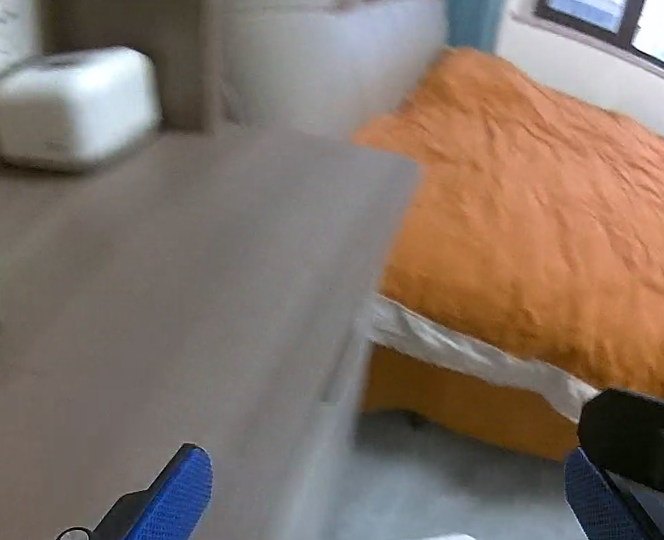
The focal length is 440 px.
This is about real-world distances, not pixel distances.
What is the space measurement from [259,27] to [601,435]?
62.4 cm

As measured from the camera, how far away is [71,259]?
25.7 cm

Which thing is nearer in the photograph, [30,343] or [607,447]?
[607,447]

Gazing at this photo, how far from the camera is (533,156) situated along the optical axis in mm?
1108

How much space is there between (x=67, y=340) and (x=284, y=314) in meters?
0.12

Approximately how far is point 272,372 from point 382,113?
919 millimetres

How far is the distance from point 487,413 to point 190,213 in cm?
73.0

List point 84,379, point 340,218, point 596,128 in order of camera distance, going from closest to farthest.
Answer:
1. point 84,379
2. point 340,218
3. point 596,128

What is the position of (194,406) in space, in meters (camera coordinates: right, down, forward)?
(-0.063, 0.059, 0.183)

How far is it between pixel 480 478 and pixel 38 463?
1026mm

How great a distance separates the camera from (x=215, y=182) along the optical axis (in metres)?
0.33

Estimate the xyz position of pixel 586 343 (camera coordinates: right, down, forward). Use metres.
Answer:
(0.423, 0.112, 0.630)

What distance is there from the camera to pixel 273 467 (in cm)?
16.3

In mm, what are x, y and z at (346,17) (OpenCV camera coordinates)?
(14, -490, 739)

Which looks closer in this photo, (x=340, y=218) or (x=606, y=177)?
(x=340, y=218)

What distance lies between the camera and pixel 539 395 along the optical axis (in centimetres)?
71.3

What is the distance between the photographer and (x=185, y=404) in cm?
18.3

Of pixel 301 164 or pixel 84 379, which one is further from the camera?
pixel 301 164

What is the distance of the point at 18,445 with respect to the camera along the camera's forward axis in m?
0.15

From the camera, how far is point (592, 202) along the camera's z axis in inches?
37.45

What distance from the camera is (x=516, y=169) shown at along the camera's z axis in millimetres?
1008

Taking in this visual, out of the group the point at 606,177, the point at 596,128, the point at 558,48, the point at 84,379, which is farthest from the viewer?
the point at 558,48

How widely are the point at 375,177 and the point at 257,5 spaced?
371 millimetres
